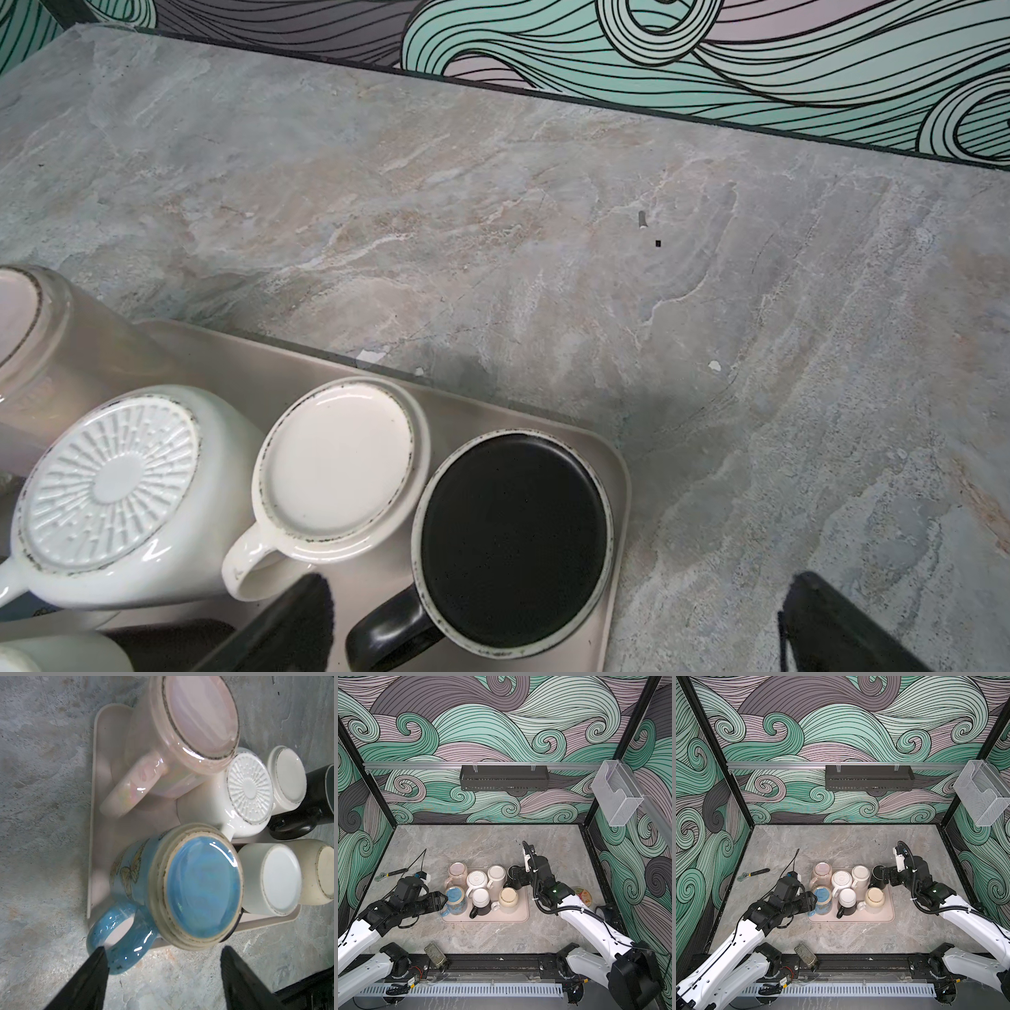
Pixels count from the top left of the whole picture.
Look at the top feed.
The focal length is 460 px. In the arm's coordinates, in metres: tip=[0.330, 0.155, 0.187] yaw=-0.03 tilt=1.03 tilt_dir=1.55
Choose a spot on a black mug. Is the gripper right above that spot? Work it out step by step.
Black mug: at (512, 542)
Going straight down, the gripper lands at: (550, 619)
Gap right in the picture ≈ -0.015 m
Gap up in the picture ≈ 0.025 m
Picture right, in the arm's axes = (cos(yaw), sin(yaw)) = (cos(-0.03), sin(-0.03)) = (1.000, -0.030)
Picture up, in the arm's axes = (-sin(yaw), cos(yaw)) = (0.030, 1.000)
Move = gap right × picture right + gap up × picture up = -0.015 × (1.000, -0.030) + 0.025 × (0.030, 1.000) = (-0.014, 0.025) m
Goal = tip + move = (0.330, 0.155) + (-0.014, 0.025) = (0.316, 0.180) m
Length of the move = √((-0.014)² + 0.025²) = 0.029 m
Lined up (within 0.02 m)? 0.029 ≥ 0.02, so no
